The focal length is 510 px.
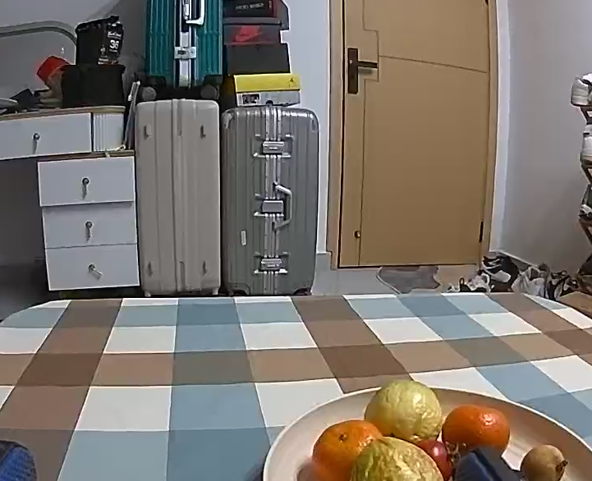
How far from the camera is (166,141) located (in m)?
1.889

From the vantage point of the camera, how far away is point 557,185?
2.594 meters

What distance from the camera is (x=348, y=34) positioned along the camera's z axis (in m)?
2.697

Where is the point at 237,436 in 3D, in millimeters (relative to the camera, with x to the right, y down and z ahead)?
(-42, 146, 356)

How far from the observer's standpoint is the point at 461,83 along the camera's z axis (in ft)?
9.603

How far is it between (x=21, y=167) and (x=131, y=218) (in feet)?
2.643

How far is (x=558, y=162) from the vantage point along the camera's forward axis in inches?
101.28

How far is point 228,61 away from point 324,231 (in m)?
1.141

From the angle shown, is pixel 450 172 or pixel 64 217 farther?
pixel 450 172

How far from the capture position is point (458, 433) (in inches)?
12.15

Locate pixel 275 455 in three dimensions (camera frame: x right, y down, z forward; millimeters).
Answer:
(-11, 130, 288)

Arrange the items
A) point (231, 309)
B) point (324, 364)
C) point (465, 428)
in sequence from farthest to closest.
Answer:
1. point (231, 309)
2. point (324, 364)
3. point (465, 428)

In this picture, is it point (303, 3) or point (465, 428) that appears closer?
point (465, 428)

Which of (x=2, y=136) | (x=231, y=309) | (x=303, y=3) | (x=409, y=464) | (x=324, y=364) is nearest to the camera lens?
(x=409, y=464)

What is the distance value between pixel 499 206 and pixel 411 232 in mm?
675

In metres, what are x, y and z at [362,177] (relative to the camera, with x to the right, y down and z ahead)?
(0.382, -0.363, 2.876)

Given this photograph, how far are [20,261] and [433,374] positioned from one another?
93.79 inches

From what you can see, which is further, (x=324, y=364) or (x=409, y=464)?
(x=324, y=364)

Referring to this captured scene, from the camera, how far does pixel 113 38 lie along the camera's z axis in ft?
6.453

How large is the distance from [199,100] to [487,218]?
6.746 feet

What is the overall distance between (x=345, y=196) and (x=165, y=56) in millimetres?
1282

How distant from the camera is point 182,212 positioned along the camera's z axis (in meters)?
1.948

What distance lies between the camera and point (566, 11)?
7.678 ft
